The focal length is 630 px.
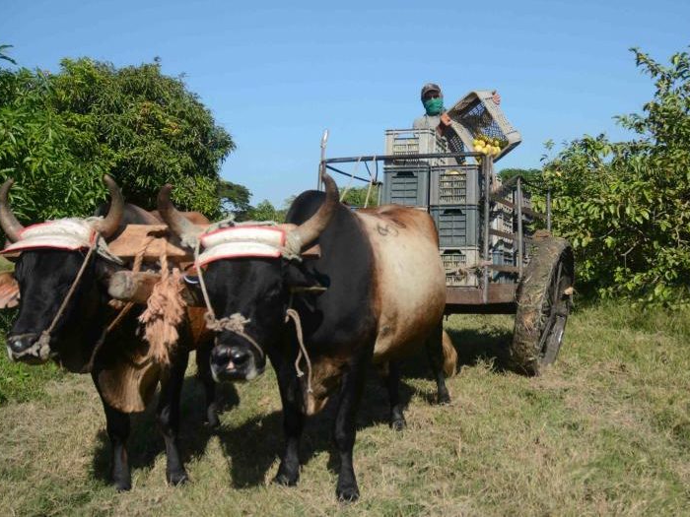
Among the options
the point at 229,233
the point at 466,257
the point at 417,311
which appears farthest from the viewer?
the point at 466,257

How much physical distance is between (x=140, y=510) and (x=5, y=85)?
6542 mm

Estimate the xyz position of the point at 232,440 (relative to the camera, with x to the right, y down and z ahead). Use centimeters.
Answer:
(-92, 149, 515)

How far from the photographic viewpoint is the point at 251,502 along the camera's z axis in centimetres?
388

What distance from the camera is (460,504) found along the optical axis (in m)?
3.60

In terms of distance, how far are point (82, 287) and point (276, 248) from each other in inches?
47.2

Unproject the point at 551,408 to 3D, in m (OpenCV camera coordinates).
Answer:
(1.74, 1.26, 5.23)

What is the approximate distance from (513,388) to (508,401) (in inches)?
13.8

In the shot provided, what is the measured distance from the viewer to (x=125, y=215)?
4.60m

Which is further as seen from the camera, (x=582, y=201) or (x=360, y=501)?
(x=582, y=201)

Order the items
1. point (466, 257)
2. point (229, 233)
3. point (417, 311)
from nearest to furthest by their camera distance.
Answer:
point (229, 233), point (417, 311), point (466, 257)

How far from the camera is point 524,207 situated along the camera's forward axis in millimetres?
7421

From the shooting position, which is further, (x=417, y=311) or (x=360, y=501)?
(x=417, y=311)

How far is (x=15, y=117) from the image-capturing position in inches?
295

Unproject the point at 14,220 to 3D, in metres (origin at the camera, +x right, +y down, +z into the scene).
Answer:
(-1.97, -0.23, 3.79)

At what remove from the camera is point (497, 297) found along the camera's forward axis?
5876 millimetres

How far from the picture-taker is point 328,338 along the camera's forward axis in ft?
12.9

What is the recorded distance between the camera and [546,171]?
1069 centimetres

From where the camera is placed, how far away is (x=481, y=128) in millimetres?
9078

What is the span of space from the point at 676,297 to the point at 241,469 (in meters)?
6.03

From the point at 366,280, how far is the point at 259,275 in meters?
1.02

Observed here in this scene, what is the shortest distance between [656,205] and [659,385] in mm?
3384

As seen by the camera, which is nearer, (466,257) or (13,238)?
(13,238)
